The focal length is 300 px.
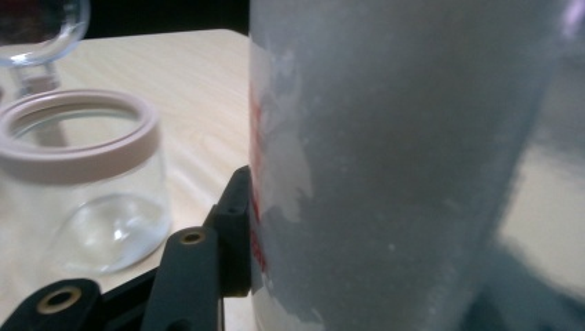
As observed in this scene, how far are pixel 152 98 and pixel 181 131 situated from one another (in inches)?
3.63

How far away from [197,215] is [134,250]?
57 mm

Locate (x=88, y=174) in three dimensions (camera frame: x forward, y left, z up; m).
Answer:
(0.143, 0.098, -0.004)

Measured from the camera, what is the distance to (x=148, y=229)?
194mm

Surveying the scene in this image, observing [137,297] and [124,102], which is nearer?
[137,297]

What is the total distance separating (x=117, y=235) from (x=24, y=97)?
0.309 feet

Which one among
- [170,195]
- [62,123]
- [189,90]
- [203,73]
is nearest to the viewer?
[62,123]

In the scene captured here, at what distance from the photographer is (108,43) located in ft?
1.774

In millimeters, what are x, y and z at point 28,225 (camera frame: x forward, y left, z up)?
(215, 190, -43)

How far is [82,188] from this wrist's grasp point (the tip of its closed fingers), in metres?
0.118

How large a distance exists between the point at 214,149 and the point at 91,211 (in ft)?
0.542

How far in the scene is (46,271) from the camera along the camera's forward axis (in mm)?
189

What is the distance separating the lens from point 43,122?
0.571 ft

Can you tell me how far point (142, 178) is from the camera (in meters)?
0.173

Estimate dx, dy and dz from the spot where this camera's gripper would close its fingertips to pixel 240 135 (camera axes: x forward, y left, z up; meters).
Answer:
(0.238, 0.069, 0.041)

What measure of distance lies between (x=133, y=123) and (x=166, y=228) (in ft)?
0.255

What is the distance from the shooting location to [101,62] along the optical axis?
0.466 metres

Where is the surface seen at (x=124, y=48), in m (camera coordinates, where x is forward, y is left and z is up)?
(0.526, 0.295, 0.206)

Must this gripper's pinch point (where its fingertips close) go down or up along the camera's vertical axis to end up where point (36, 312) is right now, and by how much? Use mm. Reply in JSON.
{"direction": "down", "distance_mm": 18}

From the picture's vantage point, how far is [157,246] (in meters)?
0.209

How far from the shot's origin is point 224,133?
0.349 metres

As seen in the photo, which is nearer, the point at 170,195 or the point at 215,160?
the point at 170,195

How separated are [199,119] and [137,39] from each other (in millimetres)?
343

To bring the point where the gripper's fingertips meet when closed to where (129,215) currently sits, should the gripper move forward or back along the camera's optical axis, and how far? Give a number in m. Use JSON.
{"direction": "forward", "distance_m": 0.066}

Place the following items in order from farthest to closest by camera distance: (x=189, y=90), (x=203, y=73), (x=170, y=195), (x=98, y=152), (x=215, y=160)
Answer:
1. (x=203, y=73)
2. (x=189, y=90)
3. (x=215, y=160)
4. (x=170, y=195)
5. (x=98, y=152)

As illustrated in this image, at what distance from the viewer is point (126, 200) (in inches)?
6.72

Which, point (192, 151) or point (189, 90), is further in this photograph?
point (189, 90)
